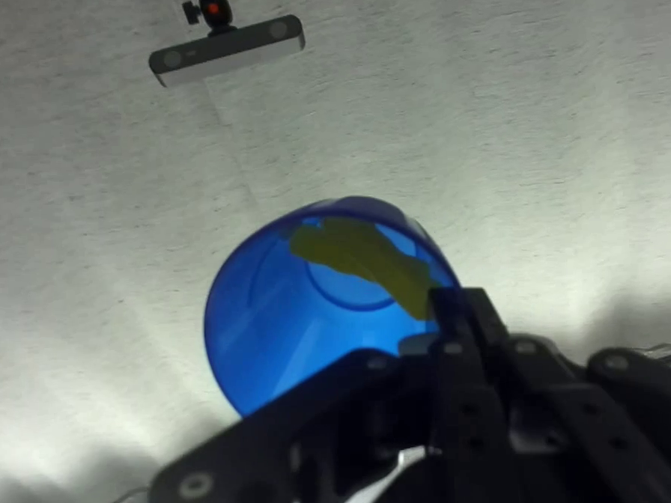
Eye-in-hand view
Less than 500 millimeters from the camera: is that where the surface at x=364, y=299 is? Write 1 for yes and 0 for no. 1
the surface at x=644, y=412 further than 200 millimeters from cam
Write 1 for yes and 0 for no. 0
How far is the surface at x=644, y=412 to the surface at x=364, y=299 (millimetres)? 119 millimeters or so.
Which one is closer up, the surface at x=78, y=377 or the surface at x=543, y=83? Should be the surface at x=543, y=83.
